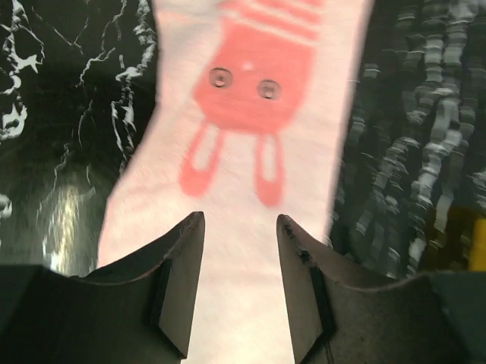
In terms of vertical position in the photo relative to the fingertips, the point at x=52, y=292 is further down.
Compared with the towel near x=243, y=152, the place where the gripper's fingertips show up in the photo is lower.
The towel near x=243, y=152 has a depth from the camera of 313 mm.
